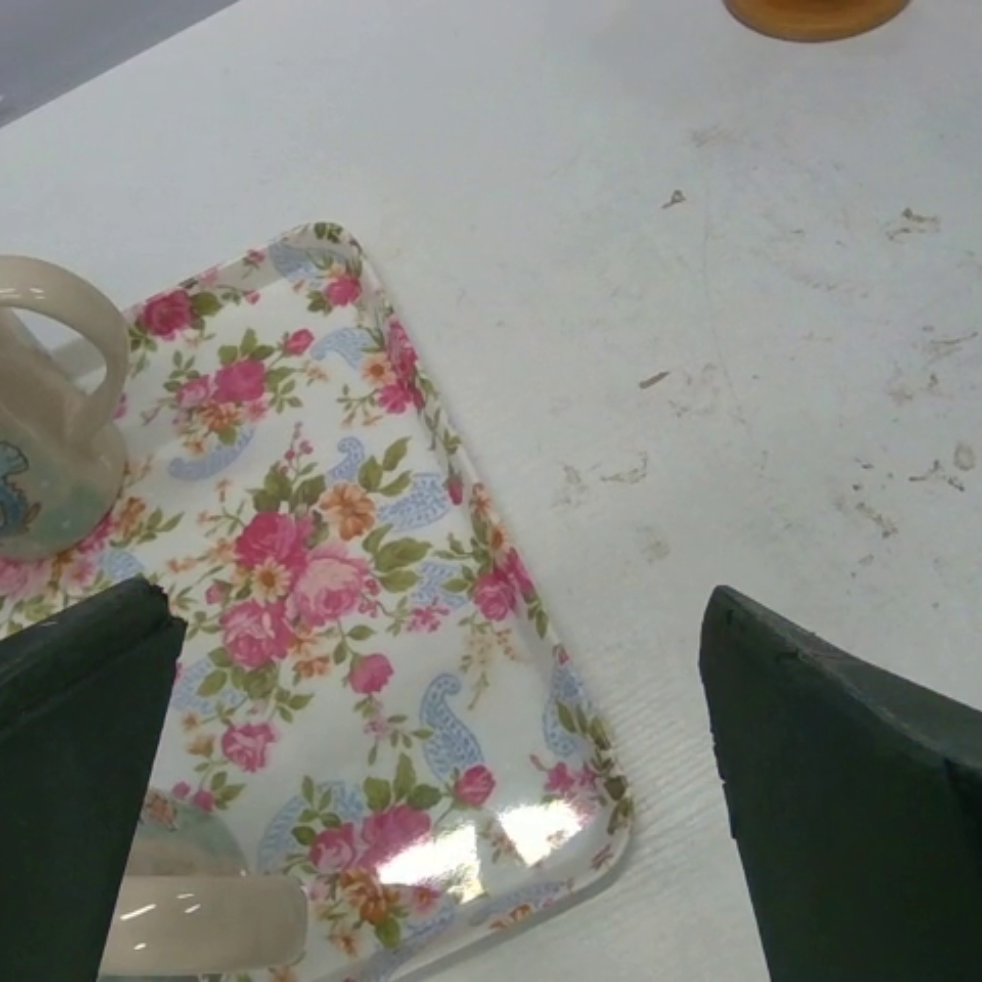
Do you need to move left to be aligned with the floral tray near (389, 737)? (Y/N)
Y.
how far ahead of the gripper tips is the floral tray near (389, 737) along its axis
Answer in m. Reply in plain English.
The forward distance from the fingertips along the tool axis to the floral tray near (389, 737) is 0.048 m.
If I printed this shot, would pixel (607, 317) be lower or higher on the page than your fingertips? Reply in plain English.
In the shot, pixel (607, 317) appears higher than the fingertips.
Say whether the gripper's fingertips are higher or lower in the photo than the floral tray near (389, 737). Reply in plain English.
The gripper's fingertips are higher in the photo.
